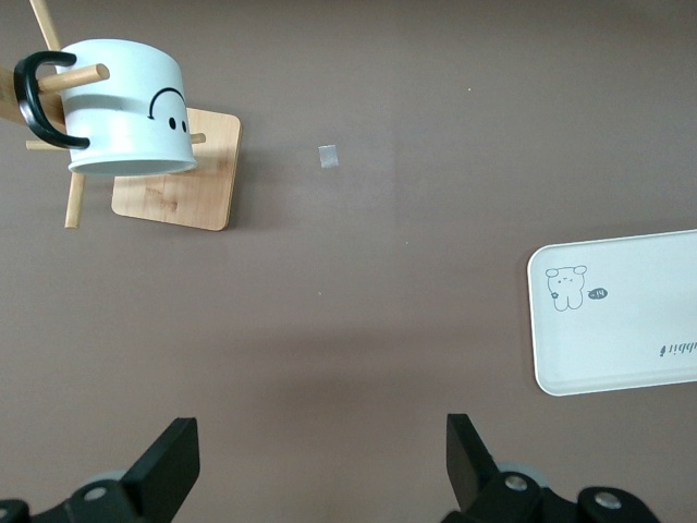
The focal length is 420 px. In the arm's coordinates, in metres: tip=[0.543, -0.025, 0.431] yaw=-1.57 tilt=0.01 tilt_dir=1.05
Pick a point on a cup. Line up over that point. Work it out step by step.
Cup: at (125, 109)
Spot straight below the gripper: (346, 283)
Error right in the picture ≈ -0.148 m
Error up in the picture ≈ 0.165 m
Picture right, in the arm's axes = (cos(yaw), sin(yaw)) = (cos(-1.57), sin(-1.57)) = (0.001, -1.000)
Picture up, in the arm's axes = (-sin(yaw), cos(yaw)) = (1.000, 0.001)
Move = error right × picture right + error up × picture up = -0.148 × (0.001, -1.000) + 0.165 × (1.000, 0.001) = (0.165, 0.148) m
Target = tip + move = (0.543, -0.025) + (0.165, 0.148) = (0.708, 0.123) m
Length of the move = √(0.165² + 0.148²) = 0.222 m
Lined up before moving (within 0.02 m)? 0.222 ≥ 0.02, so no
